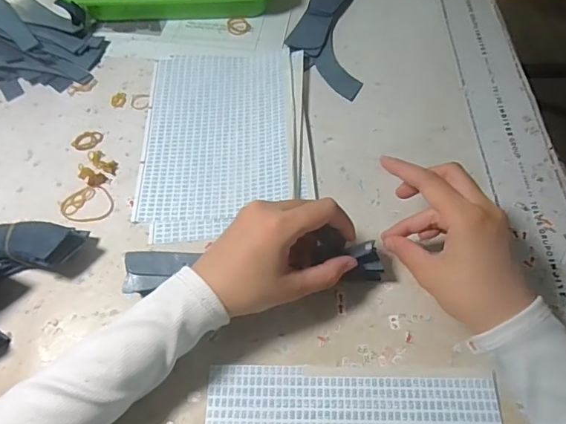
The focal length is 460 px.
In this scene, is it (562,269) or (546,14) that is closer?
(562,269)

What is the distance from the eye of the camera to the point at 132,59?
0.52 metres

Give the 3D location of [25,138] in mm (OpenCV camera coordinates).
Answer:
(-258, -74, 468)

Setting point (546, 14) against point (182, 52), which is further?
point (546, 14)

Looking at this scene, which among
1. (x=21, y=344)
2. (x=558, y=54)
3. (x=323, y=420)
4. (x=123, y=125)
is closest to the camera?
(x=323, y=420)

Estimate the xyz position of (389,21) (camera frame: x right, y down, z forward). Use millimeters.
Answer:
(126, -225, 542)

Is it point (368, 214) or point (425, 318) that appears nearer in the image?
point (425, 318)

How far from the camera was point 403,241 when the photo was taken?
342 mm

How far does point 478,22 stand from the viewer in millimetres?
525

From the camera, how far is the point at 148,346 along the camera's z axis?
0.29 metres

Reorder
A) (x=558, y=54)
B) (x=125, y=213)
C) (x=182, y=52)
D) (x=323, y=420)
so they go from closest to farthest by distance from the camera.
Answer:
(x=323, y=420) → (x=125, y=213) → (x=182, y=52) → (x=558, y=54)

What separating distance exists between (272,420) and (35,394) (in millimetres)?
153

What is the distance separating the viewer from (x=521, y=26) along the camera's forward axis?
2.02 m

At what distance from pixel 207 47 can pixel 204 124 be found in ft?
0.36

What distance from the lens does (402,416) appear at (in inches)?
12.67

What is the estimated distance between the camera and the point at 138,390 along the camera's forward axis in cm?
30.4

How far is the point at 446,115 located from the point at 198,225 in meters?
0.27

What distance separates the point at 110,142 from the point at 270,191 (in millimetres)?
172

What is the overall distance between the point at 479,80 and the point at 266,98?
8.90 inches

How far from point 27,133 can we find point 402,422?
0.44 meters

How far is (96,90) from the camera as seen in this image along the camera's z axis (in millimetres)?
500

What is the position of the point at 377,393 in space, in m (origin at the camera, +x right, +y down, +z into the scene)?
(0.067, 0.128, 0.329)

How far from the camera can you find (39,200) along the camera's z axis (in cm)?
42.8
